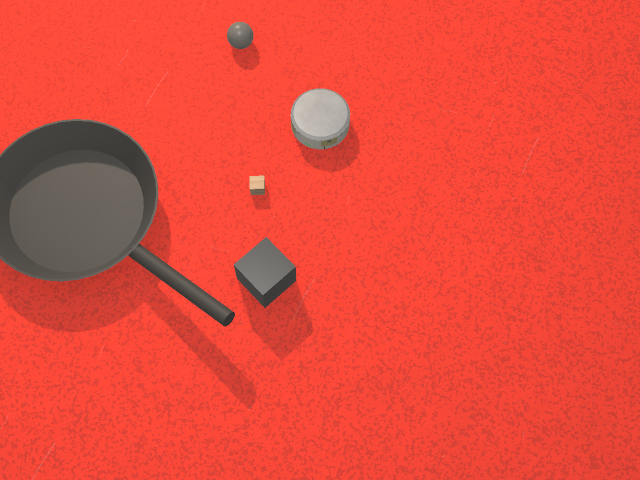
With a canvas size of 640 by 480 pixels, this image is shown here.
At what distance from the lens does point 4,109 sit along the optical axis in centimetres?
125.8

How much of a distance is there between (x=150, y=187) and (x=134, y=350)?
224 mm

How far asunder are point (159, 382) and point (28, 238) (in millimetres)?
276

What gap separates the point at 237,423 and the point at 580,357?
457 mm

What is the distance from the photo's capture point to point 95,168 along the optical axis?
1220mm

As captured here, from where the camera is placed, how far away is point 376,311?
1.152 metres

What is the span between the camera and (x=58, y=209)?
3.925ft

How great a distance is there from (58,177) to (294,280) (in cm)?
36.9

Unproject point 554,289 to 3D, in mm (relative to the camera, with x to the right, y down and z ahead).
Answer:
(318, 67, 1166)

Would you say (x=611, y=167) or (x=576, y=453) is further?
(x=611, y=167)

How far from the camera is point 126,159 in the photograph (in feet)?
3.990

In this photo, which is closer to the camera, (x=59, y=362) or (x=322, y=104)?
(x=59, y=362)

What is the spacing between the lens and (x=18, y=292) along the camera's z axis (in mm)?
1156

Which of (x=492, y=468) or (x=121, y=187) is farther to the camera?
(x=121, y=187)

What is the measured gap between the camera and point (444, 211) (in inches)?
47.50

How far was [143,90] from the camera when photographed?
127.2cm

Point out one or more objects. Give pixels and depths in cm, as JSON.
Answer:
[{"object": "can", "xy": [320, 118], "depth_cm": 121.9}, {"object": "ball", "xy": [240, 35], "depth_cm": 126.7}]

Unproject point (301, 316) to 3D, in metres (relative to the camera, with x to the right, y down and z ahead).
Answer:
(-0.025, 0.102, 1.148)
